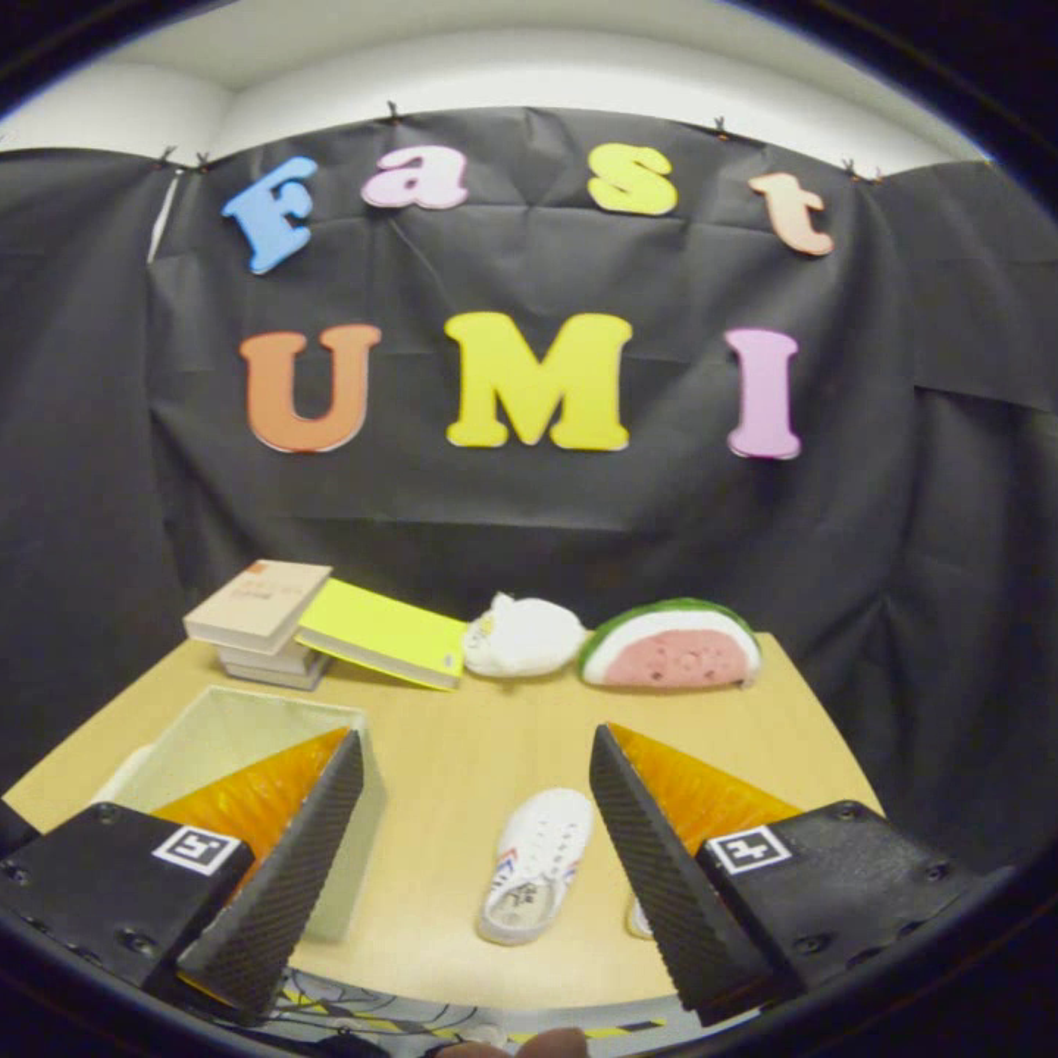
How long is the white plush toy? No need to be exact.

188 millimetres

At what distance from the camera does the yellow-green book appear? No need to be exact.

696 millimetres

